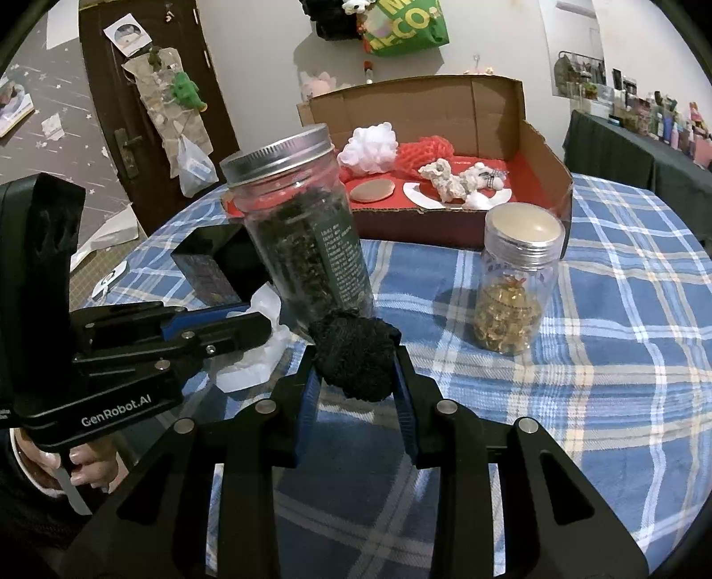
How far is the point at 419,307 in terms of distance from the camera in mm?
183

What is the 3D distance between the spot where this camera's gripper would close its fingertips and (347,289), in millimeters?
41

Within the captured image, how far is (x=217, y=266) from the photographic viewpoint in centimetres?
18.2

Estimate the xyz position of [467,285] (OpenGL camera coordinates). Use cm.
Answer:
(8.2, -0.1, -18.7)

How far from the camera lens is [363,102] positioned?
1.251 ft

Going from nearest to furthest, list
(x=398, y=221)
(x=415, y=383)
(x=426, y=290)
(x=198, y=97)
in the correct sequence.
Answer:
(x=415, y=383) < (x=426, y=290) < (x=398, y=221) < (x=198, y=97)

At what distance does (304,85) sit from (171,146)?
0.738 metres

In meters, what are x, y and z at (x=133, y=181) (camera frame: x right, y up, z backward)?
(-1.026, 0.479, -0.904)

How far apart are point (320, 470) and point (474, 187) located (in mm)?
274

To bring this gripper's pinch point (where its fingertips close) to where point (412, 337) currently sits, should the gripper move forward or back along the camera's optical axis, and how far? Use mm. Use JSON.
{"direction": "forward", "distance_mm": 36}

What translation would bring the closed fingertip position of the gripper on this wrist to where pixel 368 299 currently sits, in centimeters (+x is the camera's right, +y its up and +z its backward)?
(0.8, 2.7, -4.3)

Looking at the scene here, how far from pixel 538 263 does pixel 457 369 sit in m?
0.073

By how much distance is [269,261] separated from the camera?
140 millimetres

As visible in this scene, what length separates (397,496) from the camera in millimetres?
97

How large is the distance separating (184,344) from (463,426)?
113 mm

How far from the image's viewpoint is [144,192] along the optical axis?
97.6 cm

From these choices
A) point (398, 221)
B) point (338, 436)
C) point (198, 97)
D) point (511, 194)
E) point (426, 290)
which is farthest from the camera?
point (198, 97)

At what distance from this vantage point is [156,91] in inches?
33.02

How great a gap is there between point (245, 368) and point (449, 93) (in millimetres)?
431

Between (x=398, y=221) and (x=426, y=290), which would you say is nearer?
(x=426, y=290)

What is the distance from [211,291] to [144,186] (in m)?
1.246

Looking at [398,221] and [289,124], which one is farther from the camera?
[289,124]

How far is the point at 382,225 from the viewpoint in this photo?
22.4 cm

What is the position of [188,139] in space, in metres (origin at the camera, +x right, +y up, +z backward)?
(-0.818, 0.716, -1.046)

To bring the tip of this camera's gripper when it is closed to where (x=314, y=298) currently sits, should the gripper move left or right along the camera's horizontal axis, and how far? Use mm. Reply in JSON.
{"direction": "left", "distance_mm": 22}

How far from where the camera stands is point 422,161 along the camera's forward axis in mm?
312

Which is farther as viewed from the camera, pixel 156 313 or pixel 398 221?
pixel 398 221
